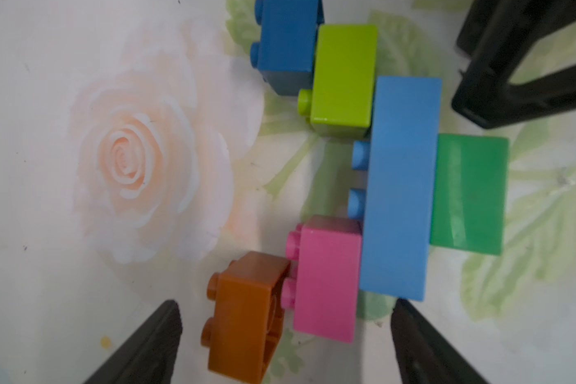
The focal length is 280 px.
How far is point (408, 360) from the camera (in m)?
0.088
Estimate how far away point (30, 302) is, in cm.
15.8
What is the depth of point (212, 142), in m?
0.136
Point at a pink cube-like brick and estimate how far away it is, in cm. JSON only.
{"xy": [324, 276], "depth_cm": 9.2}
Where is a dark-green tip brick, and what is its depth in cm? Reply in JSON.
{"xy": [467, 194], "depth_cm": 8.5}
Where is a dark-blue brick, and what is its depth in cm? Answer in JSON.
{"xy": [289, 30], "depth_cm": 9.9}
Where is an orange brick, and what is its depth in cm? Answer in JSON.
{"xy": [244, 318], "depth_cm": 9.7}
